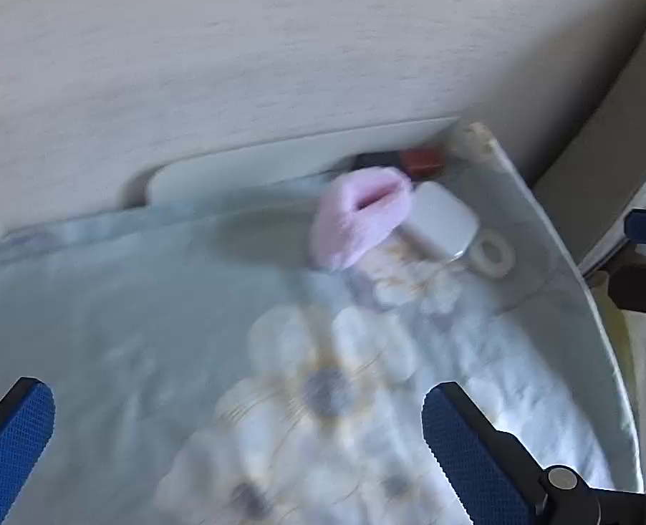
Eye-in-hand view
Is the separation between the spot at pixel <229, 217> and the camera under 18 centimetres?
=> no
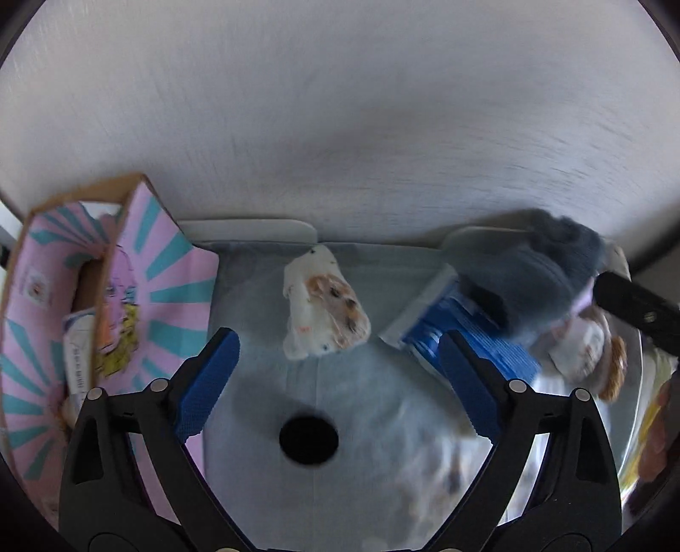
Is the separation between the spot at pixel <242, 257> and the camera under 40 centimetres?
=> yes
